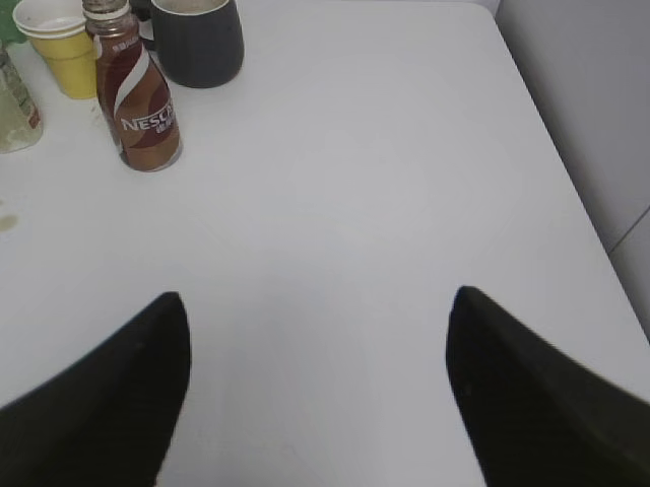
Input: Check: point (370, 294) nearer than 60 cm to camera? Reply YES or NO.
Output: YES
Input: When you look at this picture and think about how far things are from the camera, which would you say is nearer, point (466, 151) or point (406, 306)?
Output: point (406, 306)
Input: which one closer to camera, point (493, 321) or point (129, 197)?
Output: point (493, 321)
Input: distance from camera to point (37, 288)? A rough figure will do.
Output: 37 cm
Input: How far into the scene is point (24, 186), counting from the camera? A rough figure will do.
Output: 43 cm
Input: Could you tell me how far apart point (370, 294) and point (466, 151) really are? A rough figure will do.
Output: 19 cm
